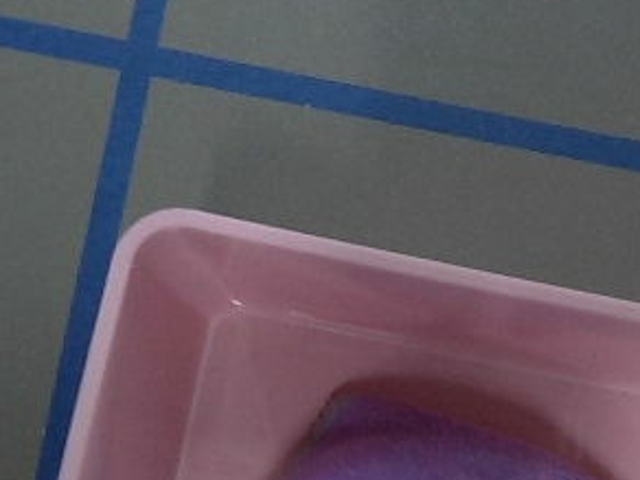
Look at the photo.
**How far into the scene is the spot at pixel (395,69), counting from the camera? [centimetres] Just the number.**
34.0

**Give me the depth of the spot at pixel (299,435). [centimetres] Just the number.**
31.6

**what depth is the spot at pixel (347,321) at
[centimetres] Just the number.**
31.3

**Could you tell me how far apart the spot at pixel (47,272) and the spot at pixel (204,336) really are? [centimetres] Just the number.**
5.6

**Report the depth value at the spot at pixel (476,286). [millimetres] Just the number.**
225

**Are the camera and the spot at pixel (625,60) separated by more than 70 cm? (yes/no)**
No.

